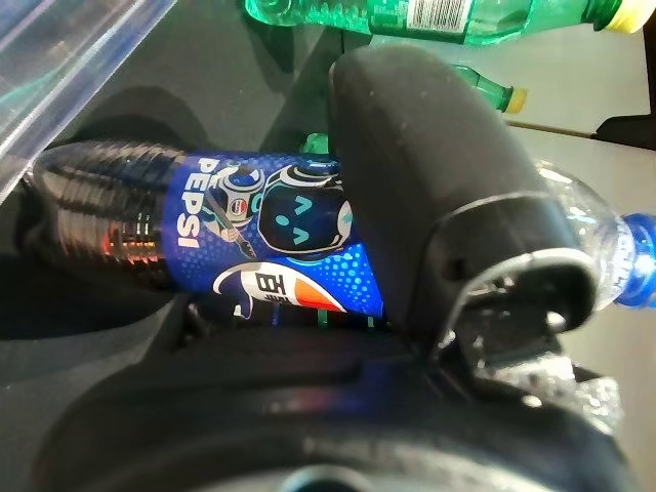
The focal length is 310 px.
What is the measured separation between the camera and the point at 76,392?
0.553 ft

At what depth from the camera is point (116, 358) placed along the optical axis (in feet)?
0.617

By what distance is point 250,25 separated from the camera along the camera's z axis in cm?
22.9

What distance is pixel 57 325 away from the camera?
15.0 cm

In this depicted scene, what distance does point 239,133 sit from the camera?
0.246 metres

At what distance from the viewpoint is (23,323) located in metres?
0.134

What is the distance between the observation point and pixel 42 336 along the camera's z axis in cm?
14.4
